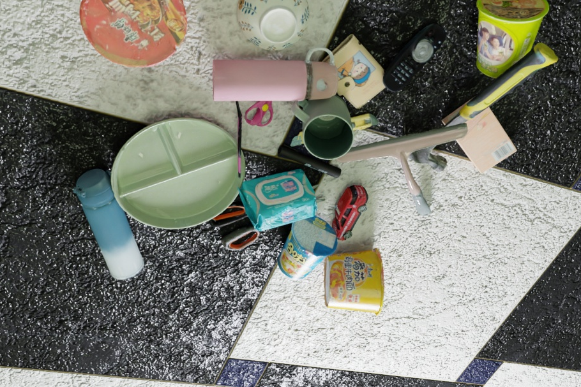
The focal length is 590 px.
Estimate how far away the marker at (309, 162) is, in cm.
108.6
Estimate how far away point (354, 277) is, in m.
1.16
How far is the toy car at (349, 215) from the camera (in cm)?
115.3
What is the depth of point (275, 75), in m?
0.90
